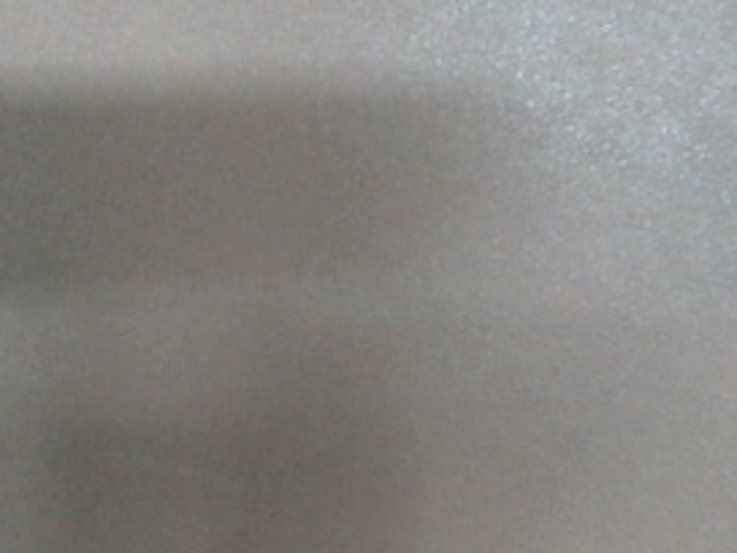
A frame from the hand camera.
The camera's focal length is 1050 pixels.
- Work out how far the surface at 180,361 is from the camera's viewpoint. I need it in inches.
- Maybe 6.3 inches.
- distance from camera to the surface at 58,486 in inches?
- The depth is 6.4 inches.
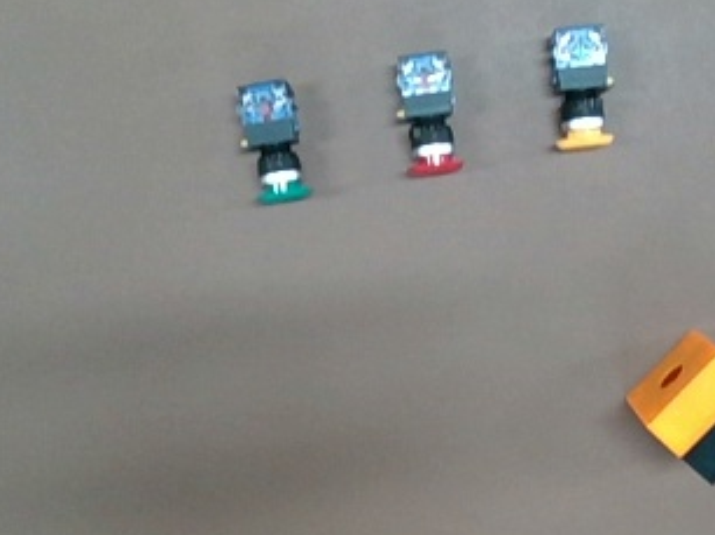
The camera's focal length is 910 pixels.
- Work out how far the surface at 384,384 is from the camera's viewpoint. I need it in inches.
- Maybe 26.3 inches.
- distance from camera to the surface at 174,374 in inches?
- The depth is 26.8 inches.
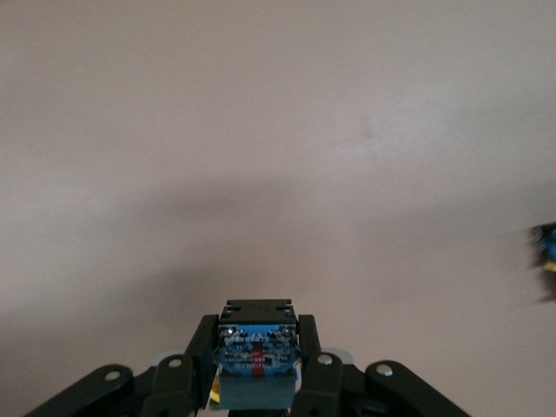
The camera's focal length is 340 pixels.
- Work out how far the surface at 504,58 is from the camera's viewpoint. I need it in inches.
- Maybe 11.9 inches.
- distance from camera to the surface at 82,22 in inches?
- The depth is 11.9 inches.
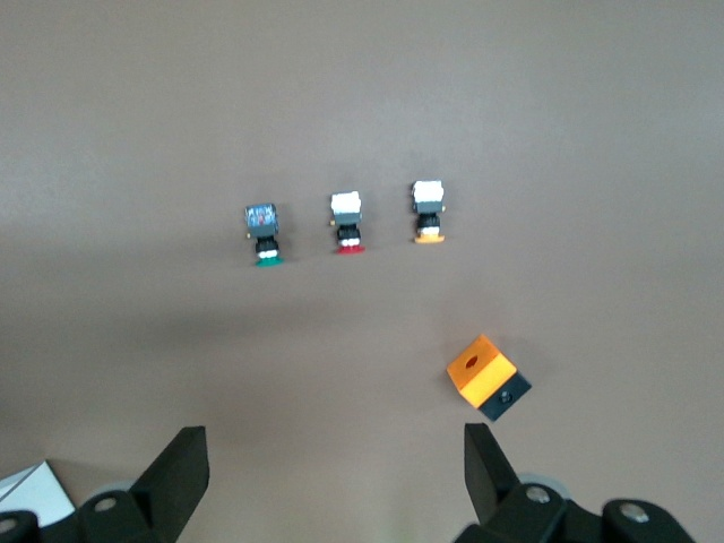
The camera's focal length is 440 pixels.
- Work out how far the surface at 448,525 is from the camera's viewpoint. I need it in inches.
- Maybe 26.5 inches.
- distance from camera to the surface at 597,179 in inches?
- The depth is 22.9 inches.
